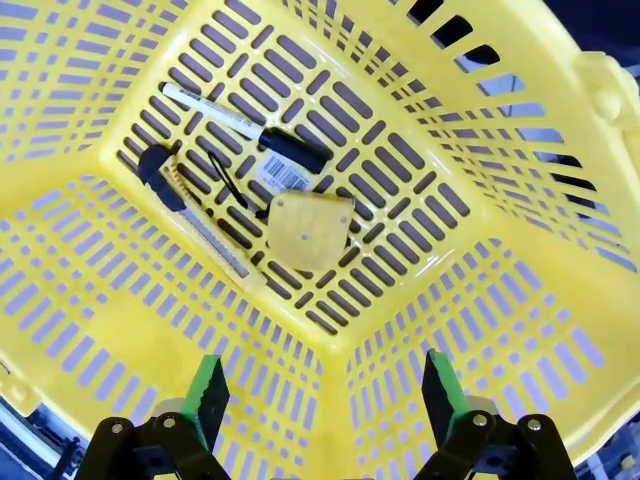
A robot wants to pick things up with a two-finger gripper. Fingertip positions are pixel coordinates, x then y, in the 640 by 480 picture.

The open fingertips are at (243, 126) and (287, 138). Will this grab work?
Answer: No

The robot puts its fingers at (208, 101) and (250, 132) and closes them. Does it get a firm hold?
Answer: No

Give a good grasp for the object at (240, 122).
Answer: [[232, 142], [252, 102]]

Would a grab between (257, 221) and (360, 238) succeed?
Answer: Yes

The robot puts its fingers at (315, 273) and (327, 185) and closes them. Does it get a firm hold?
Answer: Yes

